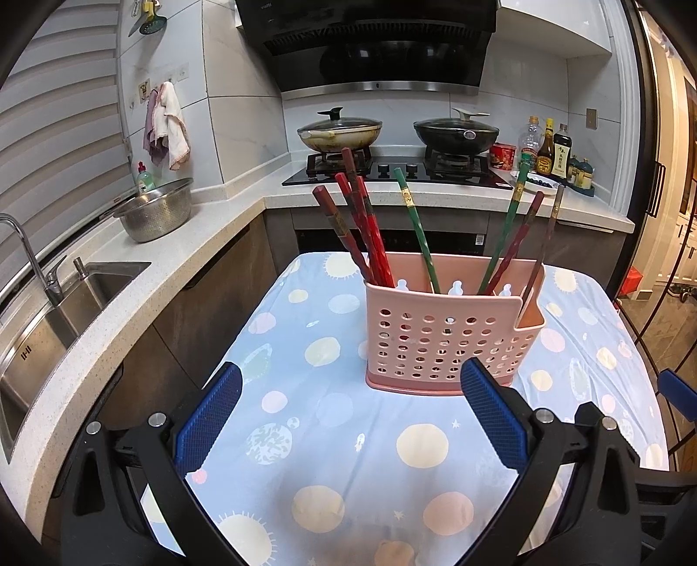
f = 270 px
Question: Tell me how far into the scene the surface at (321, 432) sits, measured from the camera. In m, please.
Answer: ~0.25 metres

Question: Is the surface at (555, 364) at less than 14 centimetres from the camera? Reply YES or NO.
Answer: NO

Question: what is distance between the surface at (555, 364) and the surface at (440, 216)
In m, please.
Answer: ~0.53 metres

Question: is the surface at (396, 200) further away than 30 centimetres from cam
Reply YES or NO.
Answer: YES

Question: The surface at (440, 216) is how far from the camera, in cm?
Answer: ~71 centimetres

